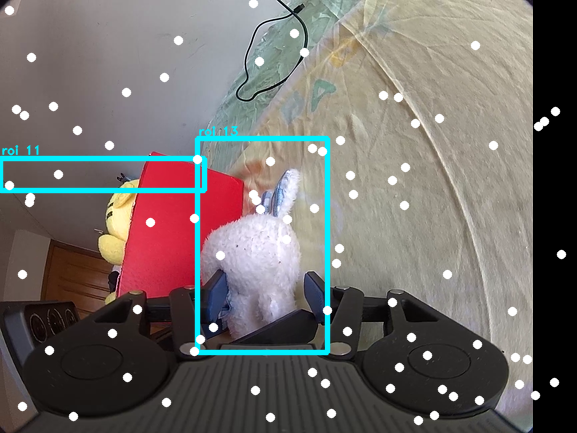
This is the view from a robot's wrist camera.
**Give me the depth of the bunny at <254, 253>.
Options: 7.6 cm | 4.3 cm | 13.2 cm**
13.2 cm

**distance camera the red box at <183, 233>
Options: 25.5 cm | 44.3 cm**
25.5 cm

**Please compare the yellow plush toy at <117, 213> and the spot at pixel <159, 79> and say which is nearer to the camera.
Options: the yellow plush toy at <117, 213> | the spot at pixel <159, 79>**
the yellow plush toy at <117, 213>

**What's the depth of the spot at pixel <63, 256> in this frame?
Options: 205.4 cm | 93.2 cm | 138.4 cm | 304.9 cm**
205.4 cm

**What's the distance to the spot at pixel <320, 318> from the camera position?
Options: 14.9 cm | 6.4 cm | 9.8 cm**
9.8 cm

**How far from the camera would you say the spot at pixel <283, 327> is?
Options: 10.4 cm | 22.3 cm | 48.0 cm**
10.4 cm

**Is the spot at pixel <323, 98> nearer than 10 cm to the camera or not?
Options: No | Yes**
No

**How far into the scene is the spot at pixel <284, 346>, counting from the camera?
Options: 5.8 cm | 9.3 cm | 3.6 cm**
5.8 cm

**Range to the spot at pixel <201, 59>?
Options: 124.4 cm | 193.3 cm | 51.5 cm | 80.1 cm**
51.5 cm

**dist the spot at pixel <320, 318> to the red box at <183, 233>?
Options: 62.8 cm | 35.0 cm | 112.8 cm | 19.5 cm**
19.5 cm

